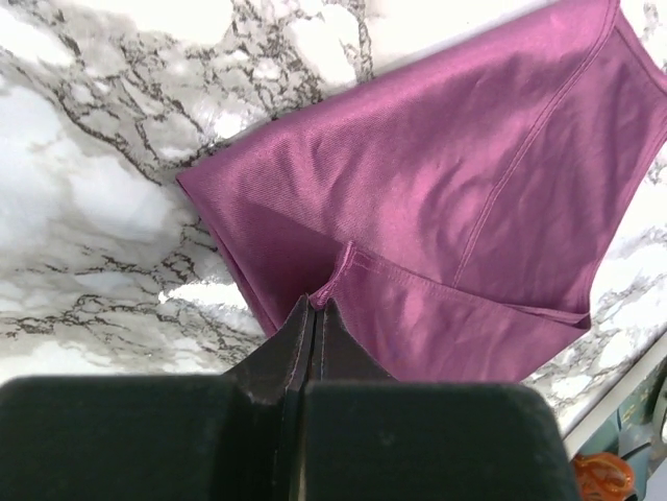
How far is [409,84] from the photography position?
0.173 m

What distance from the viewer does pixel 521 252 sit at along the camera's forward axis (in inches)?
10.38

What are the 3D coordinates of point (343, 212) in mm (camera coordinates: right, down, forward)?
(3, -19, 182)

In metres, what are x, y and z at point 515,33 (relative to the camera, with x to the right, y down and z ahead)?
(0.085, -0.105, 0.192)

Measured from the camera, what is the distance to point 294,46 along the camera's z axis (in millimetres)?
148

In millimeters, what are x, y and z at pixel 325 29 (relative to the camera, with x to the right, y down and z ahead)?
(-4, -84, 151)

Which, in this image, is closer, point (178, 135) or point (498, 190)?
point (178, 135)

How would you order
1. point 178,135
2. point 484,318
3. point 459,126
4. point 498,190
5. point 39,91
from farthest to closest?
1. point 484,318
2. point 498,190
3. point 459,126
4. point 178,135
5. point 39,91

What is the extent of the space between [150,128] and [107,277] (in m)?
0.053

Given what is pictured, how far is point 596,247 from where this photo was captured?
30.8cm

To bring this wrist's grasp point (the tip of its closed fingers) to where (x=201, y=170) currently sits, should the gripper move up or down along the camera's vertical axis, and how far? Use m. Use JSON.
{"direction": "up", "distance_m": 0.048}

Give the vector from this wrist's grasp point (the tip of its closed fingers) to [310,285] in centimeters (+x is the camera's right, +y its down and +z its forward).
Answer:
(-0.6, -0.5, 3.6)

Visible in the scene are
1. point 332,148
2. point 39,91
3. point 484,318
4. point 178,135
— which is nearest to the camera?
point 39,91

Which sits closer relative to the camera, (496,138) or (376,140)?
(376,140)

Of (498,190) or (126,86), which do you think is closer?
(126,86)

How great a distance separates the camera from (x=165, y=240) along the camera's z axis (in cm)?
14.7

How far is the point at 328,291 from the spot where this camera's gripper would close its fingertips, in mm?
33

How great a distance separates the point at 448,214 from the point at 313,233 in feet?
0.269

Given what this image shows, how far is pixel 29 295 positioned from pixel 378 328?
6.00 inches

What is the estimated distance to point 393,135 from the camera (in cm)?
18.0

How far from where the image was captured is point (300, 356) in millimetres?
90

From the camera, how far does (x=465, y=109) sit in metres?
0.197

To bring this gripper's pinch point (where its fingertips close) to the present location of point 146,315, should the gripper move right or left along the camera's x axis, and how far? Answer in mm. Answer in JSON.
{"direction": "left", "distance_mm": 65}

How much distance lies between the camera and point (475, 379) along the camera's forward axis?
0.278m

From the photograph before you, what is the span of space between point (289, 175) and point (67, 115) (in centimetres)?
7.5

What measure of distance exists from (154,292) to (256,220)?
4.7 cm

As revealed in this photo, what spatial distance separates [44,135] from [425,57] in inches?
5.79
